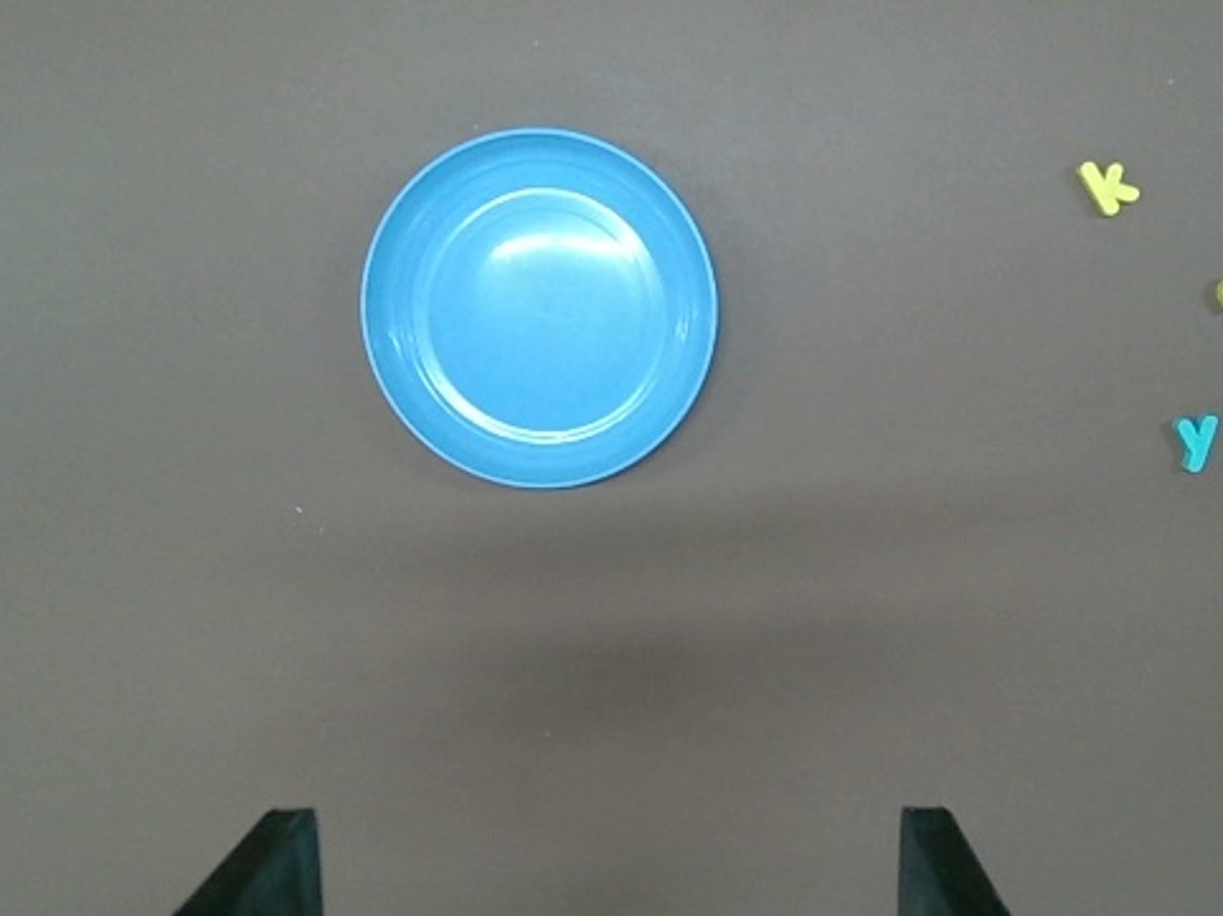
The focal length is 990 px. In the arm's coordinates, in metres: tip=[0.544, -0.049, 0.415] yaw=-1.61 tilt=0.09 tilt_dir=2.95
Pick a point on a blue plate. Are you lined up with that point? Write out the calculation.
Blue plate: at (541, 293)
Where the gripper would land: (667, 440)
Error right in the picture ≈ -0.071 m
Error up in the picture ≈ 0.083 m
Picture right, in the arm's axes = (cos(yaw), sin(yaw)) = (cos(-1.61), sin(-1.61)) = (-0.039, -0.999)
Picture up, in the arm's axes = (-sin(yaw), cos(yaw)) = (0.999, -0.039)
Move = error right × picture right + error up × picture up = -0.071 × (-0.039, -0.999) + 0.083 × (0.999, -0.039) = (0.086, 0.068) m
Goal = tip + move = (0.544, -0.049) + (0.086, 0.068) = (0.630, 0.019) m
Length of the move = √(0.086² + 0.068²) = 0.110 m
Lined up (within 0.02 m)? 0.110 ≥ 0.02, so no
